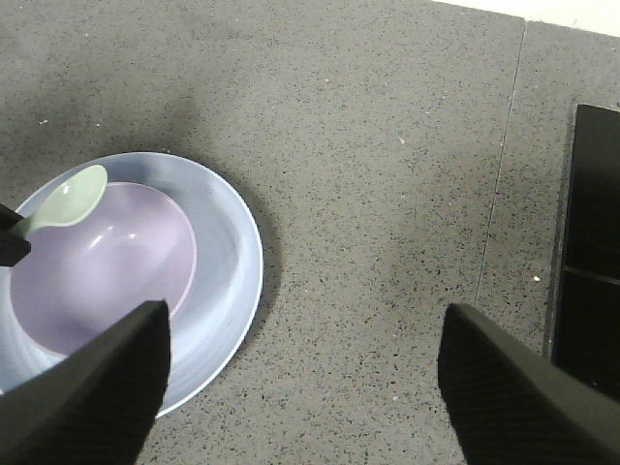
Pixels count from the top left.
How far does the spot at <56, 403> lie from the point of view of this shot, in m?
~0.071 m

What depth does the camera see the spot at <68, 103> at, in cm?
~49.6 cm

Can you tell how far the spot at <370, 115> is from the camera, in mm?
~478 mm

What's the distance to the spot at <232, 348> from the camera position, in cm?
~35.5 cm

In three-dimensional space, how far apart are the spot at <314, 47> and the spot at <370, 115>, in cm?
~11.1 cm

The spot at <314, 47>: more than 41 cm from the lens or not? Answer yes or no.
Yes

